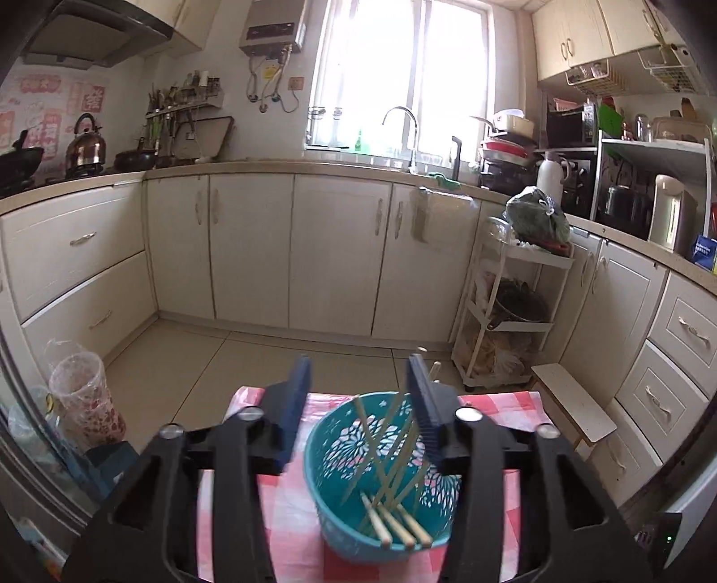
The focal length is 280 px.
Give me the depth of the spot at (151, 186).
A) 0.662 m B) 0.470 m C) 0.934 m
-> C) 0.934 m
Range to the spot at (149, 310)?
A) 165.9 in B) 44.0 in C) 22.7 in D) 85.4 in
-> B) 44.0 in
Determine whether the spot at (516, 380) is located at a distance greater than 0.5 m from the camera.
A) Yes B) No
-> A) Yes
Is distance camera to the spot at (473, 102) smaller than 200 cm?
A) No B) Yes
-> B) Yes
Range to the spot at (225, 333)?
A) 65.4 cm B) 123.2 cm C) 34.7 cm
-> B) 123.2 cm
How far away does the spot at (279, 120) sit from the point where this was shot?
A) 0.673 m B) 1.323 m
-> B) 1.323 m
